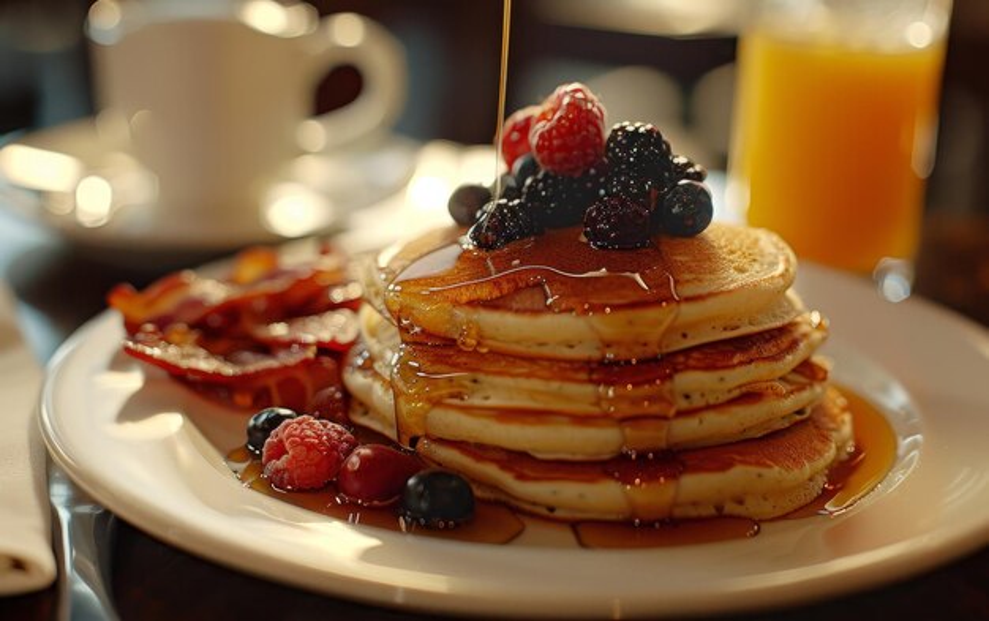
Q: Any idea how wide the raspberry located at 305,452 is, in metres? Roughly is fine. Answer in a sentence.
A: In reality, the raspberry located at 305,452 is 0.02 m wide.
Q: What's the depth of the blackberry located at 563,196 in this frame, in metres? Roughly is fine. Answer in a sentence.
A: The camera sees the blackberry located at 563,196 at a depth of 0.47 m.
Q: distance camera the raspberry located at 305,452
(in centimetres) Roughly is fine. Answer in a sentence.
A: From where the picture was taken, the raspberry located at 305,452 is about 44 cm away.
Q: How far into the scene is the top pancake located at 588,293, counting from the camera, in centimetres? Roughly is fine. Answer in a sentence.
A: From the lens, the top pancake located at 588,293 is about 44 cm away.
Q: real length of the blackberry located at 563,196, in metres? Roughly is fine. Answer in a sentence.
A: Lengthwise, the blackberry located at 563,196 comes in at around 0.02 m.
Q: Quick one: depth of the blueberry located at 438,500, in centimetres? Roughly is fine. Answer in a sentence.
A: The estimated depth of the blueberry located at 438,500 from the camera is 42 cm.
